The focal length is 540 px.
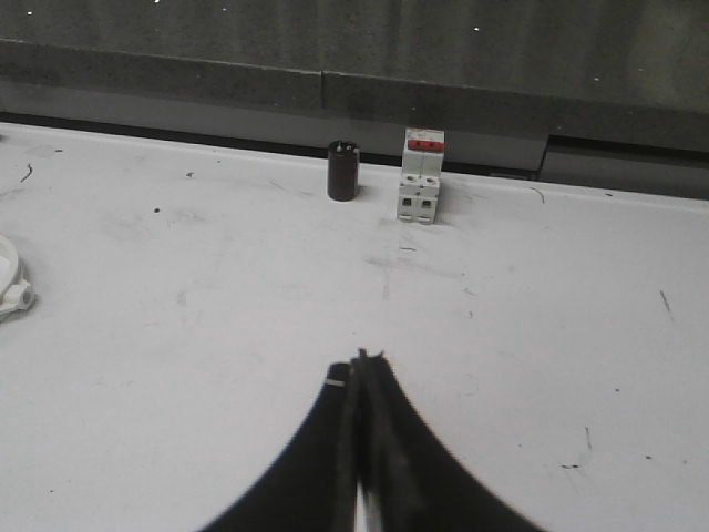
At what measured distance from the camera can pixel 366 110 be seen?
0.543m

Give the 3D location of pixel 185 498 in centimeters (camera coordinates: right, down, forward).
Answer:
(-9.2, 13.7, 30.7)

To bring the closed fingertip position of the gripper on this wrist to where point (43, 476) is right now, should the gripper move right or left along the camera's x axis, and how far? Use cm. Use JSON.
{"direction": "left", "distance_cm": 17.7}

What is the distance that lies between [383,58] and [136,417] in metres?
0.406

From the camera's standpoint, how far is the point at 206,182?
0.544 metres

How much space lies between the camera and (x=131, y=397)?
35.5 cm

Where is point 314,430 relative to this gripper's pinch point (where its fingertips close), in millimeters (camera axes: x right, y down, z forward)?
(-9, -4, -32)

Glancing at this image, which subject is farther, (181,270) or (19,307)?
(181,270)

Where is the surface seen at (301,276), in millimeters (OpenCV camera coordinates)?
(-41, 19, 449)

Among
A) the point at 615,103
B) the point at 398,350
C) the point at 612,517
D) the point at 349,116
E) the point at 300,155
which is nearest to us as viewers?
the point at 612,517

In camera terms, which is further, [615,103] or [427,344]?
[615,103]

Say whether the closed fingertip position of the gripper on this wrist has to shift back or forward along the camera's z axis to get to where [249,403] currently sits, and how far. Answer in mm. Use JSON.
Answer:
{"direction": "forward", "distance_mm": 238}

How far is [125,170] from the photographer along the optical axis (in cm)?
55.5

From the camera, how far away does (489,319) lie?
16.58 inches

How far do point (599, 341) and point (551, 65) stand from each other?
0.297m

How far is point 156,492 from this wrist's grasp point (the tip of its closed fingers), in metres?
0.244

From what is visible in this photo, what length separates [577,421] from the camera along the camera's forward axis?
356 millimetres

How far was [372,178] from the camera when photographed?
563mm

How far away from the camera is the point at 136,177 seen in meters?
0.546

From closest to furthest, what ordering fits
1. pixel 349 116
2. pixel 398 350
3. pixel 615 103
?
pixel 398 350 < pixel 615 103 < pixel 349 116

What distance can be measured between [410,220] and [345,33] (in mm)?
241

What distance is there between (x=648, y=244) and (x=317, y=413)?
49.6cm

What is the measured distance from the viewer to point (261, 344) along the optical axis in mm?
393

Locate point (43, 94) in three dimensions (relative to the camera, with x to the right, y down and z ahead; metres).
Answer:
(-0.331, -0.171, 0.593)

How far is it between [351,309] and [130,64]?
13.38 inches

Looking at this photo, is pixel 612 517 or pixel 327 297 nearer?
pixel 612 517

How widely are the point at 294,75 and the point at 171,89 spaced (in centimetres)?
13.1
